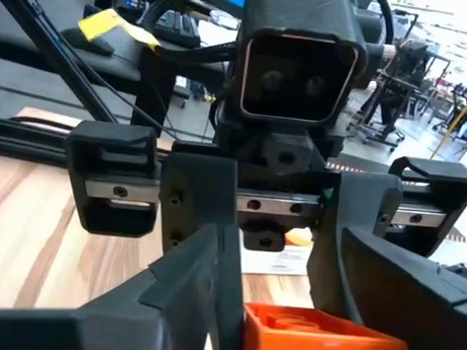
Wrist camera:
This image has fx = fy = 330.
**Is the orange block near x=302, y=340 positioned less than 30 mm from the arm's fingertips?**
No

